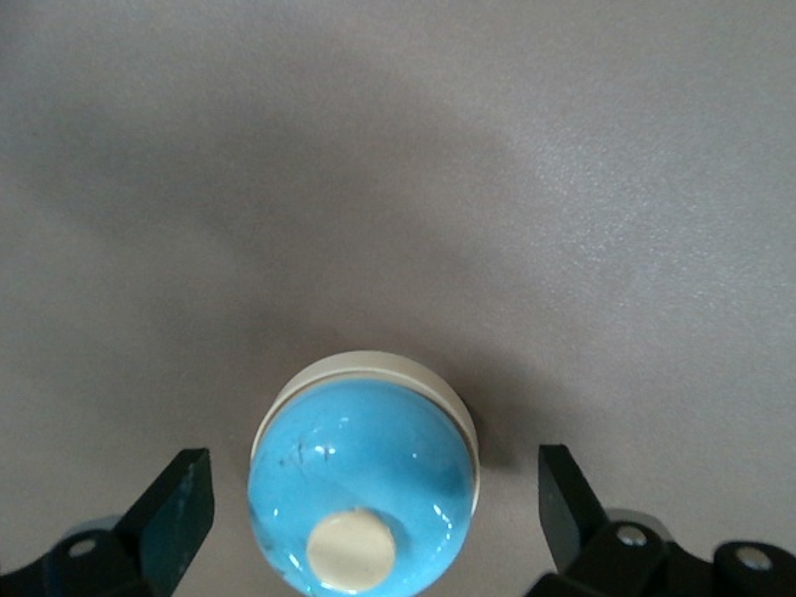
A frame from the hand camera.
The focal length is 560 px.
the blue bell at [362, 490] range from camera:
124 millimetres
